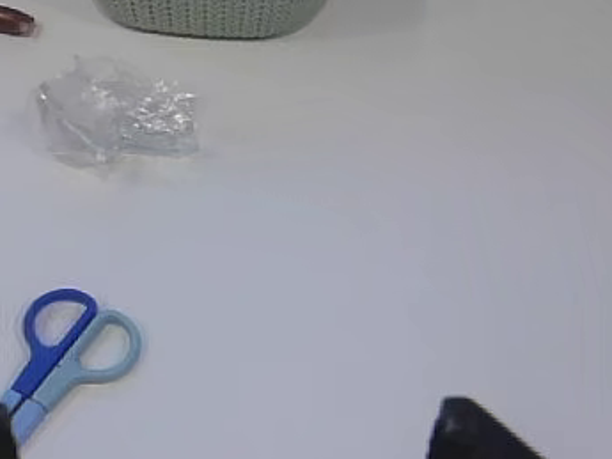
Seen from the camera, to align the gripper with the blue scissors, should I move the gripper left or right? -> Left.
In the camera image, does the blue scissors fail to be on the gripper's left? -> No.
